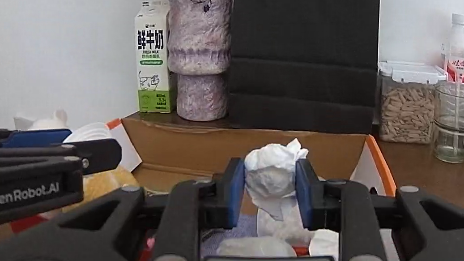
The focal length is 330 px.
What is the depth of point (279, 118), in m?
0.580
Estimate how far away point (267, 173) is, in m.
0.136
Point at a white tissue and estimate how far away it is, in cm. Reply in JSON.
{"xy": [270, 167], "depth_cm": 13.5}
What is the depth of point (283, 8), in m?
0.549
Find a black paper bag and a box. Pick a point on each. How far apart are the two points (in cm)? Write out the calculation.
Black paper bag: pixel (304, 15), depth ≈ 53.9 cm
Box: pixel (155, 90), depth ≈ 67.0 cm
Offset across the image ≈ 32.1 cm
Depth offset = 67.0 - 53.9 = 13.1 cm
Straight-line distance = √(offset across the image² + depth offset²) = √(32.1² + 13.1²) = 34.7 cm
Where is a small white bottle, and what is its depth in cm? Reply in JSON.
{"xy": [459, 68], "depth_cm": 52.2}
